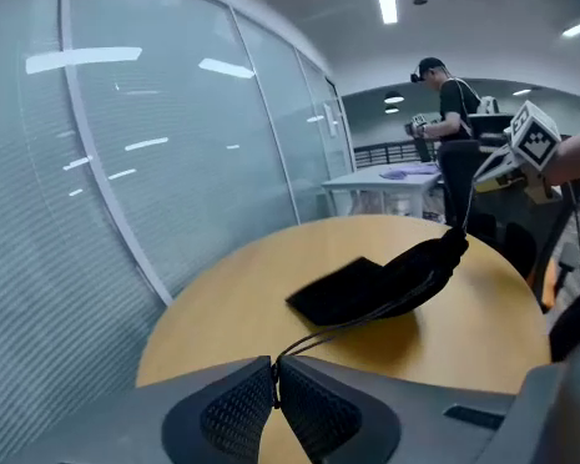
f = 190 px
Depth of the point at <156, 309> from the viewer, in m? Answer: About 0.529 m.
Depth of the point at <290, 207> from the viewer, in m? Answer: About 1.406 m.
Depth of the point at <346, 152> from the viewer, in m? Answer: About 3.459 m.
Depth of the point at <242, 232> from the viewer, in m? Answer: About 0.950 m.
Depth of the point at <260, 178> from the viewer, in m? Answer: About 1.107 m.
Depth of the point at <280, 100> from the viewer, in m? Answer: About 1.392 m.
